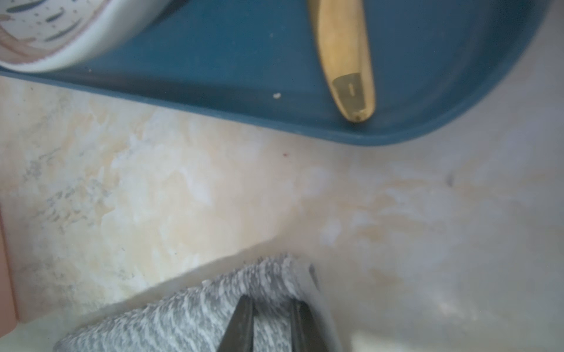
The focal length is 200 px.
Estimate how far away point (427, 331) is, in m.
0.08
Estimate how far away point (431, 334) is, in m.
0.08
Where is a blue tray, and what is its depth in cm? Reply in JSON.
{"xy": [213, 91], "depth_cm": 9.4}
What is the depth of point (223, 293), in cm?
10.2
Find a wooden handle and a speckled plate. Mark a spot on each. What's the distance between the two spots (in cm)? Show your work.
Wooden handle: pixel (345, 61), depth: about 6.8 cm
Speckled plate: pixel (46, 36), depth: about 9.4 cm
Gap across the image: about 13.6 cm
Depth gap = 9.4 - 6.8 = 2.6 cm
Straight-line distance = sqrt(gap across the image^2 + depth gap^2) = sqrt(13.6^2 + 2.6^2) = 13.8 cm
